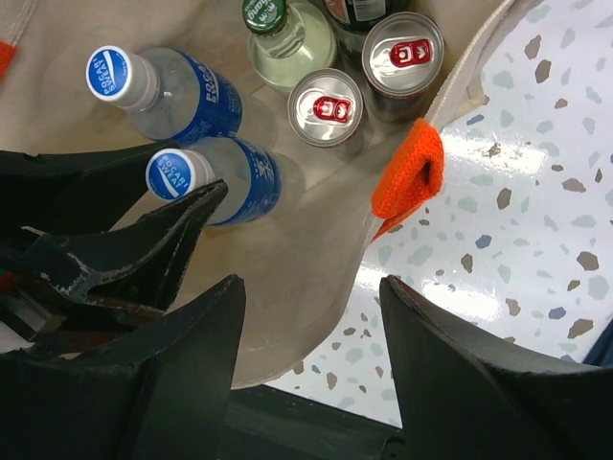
In this image, the depth of the point at (168, 184) is roughly 19.7 cm.
Of the point at (557, 172) and the point at (168, 349), the shallower in depth is the point at (168, 349).
The point at (505, 65) lies at a distance from the point at (557, 172) of about 11.1 cm.
The depth of the point at (159, 298) is 18.6 cm.
